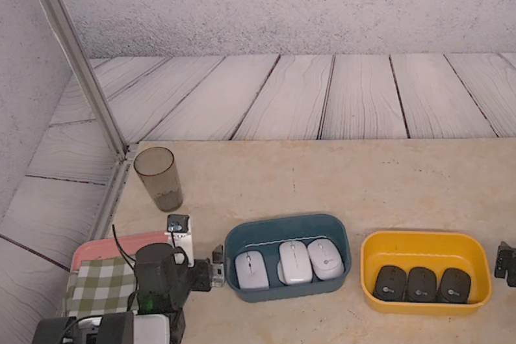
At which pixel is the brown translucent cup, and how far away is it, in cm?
(154, 165), 101.3 cm
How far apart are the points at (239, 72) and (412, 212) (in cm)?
50.6
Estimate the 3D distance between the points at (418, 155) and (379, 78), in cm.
22.7
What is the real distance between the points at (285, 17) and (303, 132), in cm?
31.8
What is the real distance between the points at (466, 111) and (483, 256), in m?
0.409
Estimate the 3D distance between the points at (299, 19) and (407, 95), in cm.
31.9
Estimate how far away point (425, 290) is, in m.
0.947
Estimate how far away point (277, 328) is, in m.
0.926
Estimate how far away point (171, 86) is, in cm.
115.1
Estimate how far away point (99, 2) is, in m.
0.988
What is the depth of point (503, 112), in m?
1.207
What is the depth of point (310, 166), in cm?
120.8
